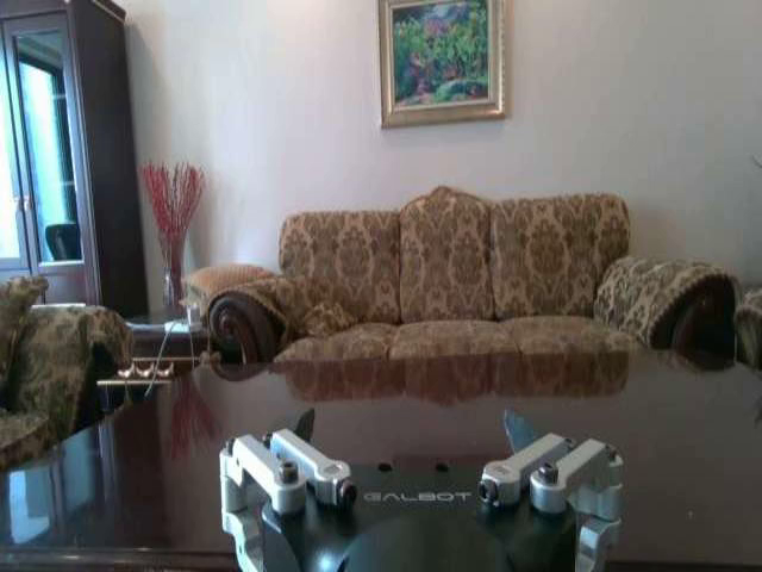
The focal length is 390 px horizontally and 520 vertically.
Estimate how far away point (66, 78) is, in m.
2.362
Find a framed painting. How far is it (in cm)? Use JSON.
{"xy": [443, 47], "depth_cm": 249.2}
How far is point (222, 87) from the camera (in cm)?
270.1
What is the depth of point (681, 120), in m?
2.365
